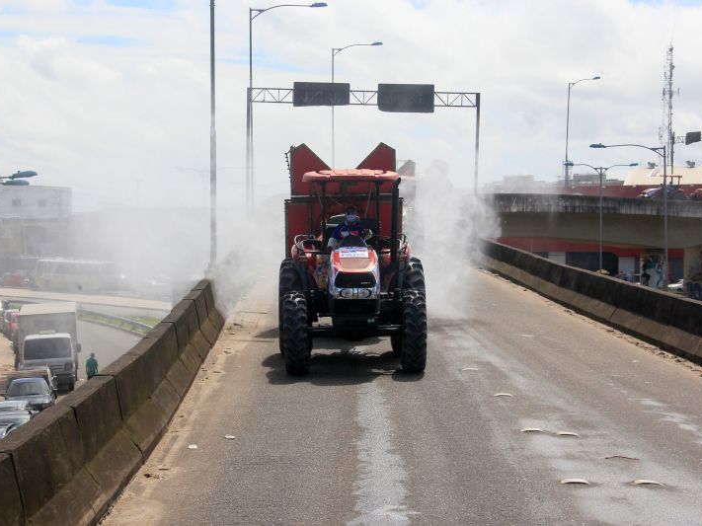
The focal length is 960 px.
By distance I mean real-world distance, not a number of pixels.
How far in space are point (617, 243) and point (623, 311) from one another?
42434 millimetres

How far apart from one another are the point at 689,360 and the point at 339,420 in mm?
7371

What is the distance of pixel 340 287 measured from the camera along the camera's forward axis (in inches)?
553

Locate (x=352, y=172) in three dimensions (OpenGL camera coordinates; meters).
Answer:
(0.03, 1.49, -15.73)

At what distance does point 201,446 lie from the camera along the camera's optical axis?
10.3 meters

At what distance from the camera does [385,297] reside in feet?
48.4

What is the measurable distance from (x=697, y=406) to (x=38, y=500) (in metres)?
8.70

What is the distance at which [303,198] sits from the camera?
17.3m

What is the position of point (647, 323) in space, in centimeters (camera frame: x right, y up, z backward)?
(564, -115, -1823)

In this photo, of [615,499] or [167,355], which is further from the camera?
[167,355]

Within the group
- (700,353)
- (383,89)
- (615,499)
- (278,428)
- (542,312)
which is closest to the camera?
(615,499)

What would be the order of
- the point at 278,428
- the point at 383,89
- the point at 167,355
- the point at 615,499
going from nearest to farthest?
1. the point at 615,499
2. the point at 278,428
3. the point at 167,355
4. the point at 383,89

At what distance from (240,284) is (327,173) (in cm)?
1097

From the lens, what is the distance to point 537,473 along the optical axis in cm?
894

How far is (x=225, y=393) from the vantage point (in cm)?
1331

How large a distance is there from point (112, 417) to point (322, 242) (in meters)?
6.84

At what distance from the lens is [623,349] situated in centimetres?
1703

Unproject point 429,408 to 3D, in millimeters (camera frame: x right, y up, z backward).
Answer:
(984, -1808, -11929)

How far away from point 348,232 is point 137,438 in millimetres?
6338

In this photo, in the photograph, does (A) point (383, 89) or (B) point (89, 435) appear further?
(A) point (383, 89)

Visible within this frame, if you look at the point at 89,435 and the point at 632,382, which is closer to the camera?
the point at 89,435

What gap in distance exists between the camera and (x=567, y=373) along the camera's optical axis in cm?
1449

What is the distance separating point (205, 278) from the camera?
2149cm
